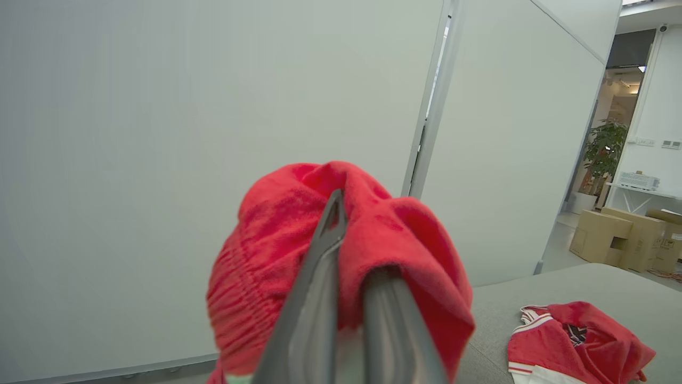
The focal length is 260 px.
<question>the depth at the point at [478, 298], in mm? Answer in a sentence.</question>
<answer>The point at [478, 298] has a depth from the camera of 612 millimeters.</answer>
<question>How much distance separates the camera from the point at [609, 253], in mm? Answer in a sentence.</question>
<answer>The depth of the point at [609, 253] is 2241 millimeters.</answer>
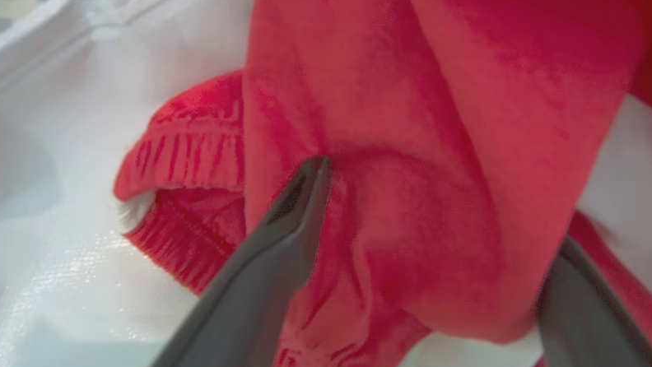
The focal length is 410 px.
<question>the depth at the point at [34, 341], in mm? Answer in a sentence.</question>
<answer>The point at [34, 341] has a depth from the camera of 137 millimeters.</answer>
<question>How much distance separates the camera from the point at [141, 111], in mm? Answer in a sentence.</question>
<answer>The depth of the point at [141, 111] is 123 millimeters.</answer>
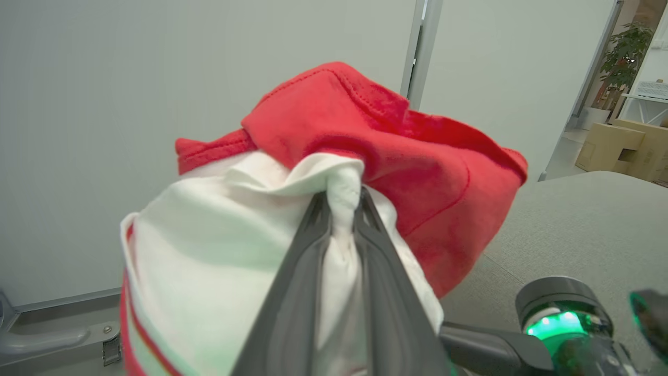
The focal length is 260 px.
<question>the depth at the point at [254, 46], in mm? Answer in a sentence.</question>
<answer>The point at [254, 46] has a depth from the camera of 509 millimeters.</answer>
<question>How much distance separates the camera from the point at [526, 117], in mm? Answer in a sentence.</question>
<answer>The depth of the point at [526, 117] is 1029 millimeters.</answer>
